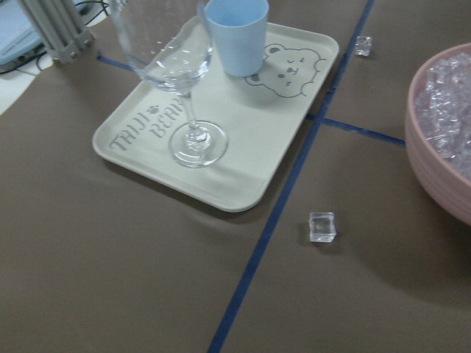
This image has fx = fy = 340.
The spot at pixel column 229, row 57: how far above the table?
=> 34 mm.
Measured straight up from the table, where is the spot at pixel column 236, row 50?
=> 48 mm.
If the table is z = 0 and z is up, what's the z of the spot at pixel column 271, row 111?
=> 0 mm.
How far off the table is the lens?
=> 335 mm.
